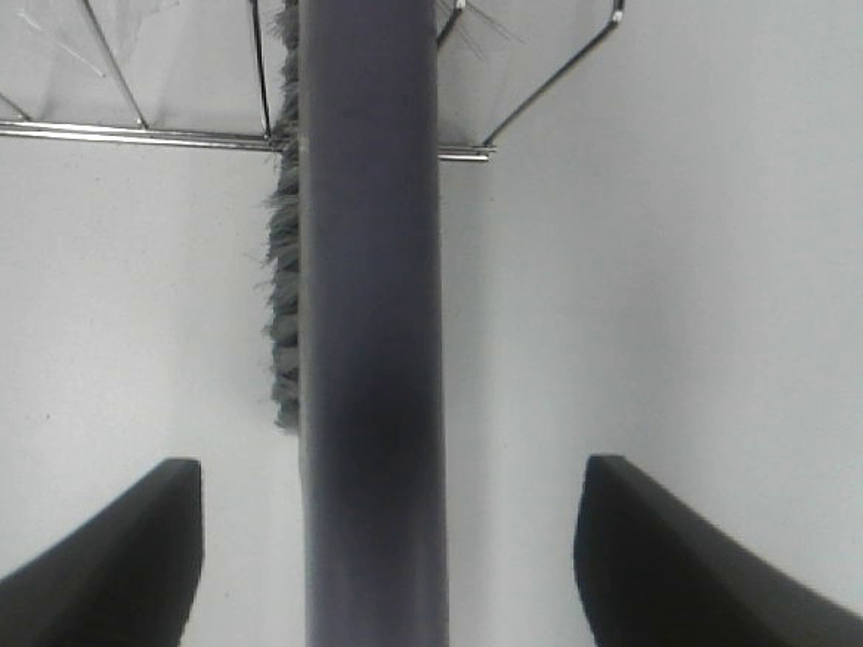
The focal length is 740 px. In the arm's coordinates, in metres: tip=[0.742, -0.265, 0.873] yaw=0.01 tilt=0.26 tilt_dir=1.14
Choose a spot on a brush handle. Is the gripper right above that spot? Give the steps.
Brush handle: at (370, 387)
Spot straight below the gripper: (373, 458)
Gap right in the image ≈ -0.001 m
Gap up in the image ≈ 0.014 m
Image right, in the arm's axes = (cos(yaw), sin(yaw)) = (cos(0.01), sin(0.01)) = (1.000, 0.010)
Image up, in the arm's axes = (-sin(yaw), cos(yaw)) = (-0.010, 1.000)
Move = gap right · image right + gap up · image up = -0.001 · (1.000, 0.010) + 0.014 · (-0.010, 1.000) = (-0.001, 0.014) m
Target = tip + move = (0.742, -0.265) + (-0.001, 0.014) = (0.741, -0.251) m
Length of the move = √((-0.001)² + 0.014²) = 0.014 m
Lined up (within 0.02 m)? 0.014 < 0.02, so yes
